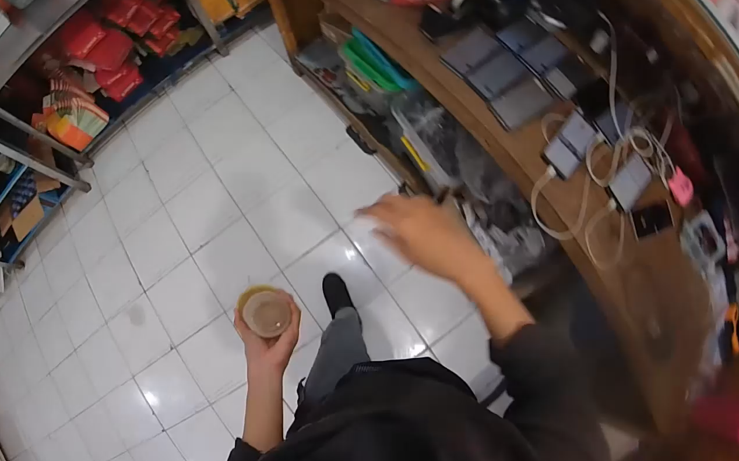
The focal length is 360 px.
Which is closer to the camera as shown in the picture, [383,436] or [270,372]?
[383,436]

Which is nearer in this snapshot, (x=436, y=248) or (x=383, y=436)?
(x=383, y=436)

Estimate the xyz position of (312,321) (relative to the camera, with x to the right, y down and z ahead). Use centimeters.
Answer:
(-22.2, 36.6, 140.2)

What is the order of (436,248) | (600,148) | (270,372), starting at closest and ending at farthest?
(436,248)
(270,372)
(600,148)

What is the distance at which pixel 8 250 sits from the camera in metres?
1.326

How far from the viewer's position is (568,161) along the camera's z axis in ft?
2.270

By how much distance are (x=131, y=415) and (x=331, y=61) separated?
6.498 ft

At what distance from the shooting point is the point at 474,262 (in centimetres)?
37.5

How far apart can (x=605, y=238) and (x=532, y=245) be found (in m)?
0.435

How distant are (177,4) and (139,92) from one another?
0.578m

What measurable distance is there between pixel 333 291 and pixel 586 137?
3.459 ft

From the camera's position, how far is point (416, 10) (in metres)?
0.782

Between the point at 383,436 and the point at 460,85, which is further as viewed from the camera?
the point at 460,85

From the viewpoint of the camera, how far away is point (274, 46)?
1721mm

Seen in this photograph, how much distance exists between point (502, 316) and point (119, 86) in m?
1.965

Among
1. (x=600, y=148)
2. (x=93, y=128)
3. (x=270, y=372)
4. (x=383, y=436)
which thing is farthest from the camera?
(x=93, y=128)

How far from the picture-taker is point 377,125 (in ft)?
4.793

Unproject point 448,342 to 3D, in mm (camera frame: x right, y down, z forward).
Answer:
(343, 467, 1447)

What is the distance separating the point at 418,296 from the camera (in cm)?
146.4

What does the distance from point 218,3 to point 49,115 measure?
3.664 feet

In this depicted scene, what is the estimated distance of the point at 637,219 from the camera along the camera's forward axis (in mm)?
680

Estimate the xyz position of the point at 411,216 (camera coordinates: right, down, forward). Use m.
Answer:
(0.045, -0.015, 0.374)

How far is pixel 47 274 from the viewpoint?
1.469 metres
